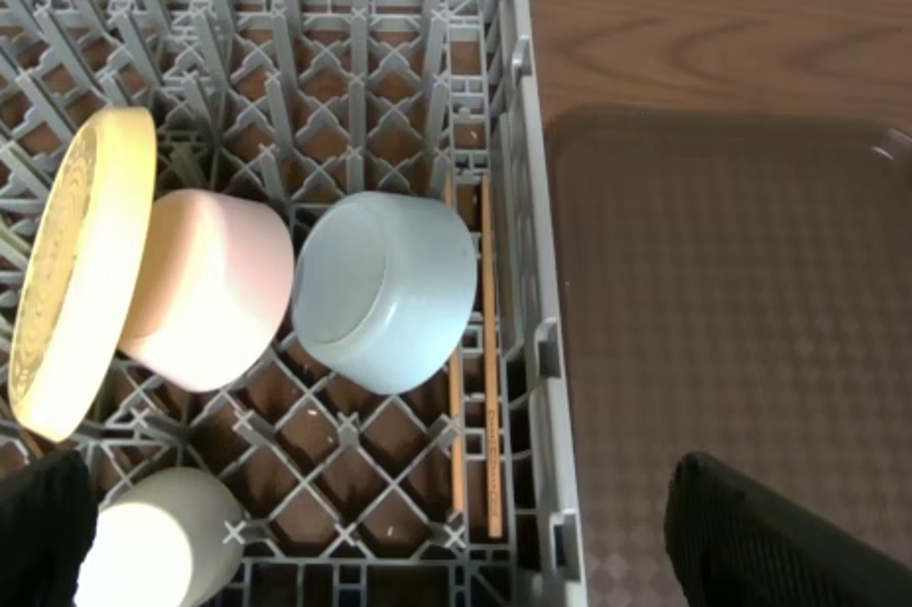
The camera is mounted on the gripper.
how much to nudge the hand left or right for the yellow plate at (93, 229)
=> 12.0 cm left.
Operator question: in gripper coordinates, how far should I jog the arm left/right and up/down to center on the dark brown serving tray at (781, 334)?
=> 28.2 cm right, 16.4 cm down.
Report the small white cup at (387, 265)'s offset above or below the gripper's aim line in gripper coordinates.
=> 7.2 cm down.
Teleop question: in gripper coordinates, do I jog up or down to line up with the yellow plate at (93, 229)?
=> Down.
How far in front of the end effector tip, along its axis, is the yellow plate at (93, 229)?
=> Approx. 18.4 cm.
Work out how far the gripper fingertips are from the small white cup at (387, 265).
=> Approx. 23.3 cm.
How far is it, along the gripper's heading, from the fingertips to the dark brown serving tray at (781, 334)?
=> Approx. 30.0 cm.
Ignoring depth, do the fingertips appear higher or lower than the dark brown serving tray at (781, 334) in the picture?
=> Lower.
